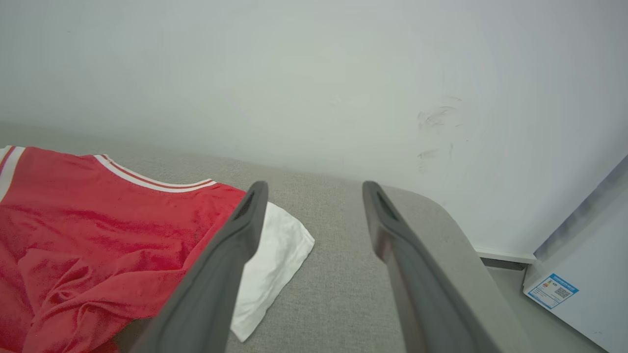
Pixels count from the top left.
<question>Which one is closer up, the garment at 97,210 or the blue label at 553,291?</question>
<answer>the garment</answer>
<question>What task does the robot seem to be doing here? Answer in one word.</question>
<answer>Folding</answer>
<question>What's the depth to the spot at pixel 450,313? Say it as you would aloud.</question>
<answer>two inches</answer>
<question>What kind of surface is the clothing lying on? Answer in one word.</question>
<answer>Table</answer>
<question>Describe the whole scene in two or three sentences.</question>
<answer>A red garment with white trim lies partly bunched up on a grey table, with a white piece of fabric beside it. Two dark gripper fingers reach in from the bottom of the view. Behind the table is a pale wall with a few scuff marks, and a white object with a blue and white label stands at the right.</answer>
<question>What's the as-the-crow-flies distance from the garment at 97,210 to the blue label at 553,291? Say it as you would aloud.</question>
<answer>forty-five inches</answer>
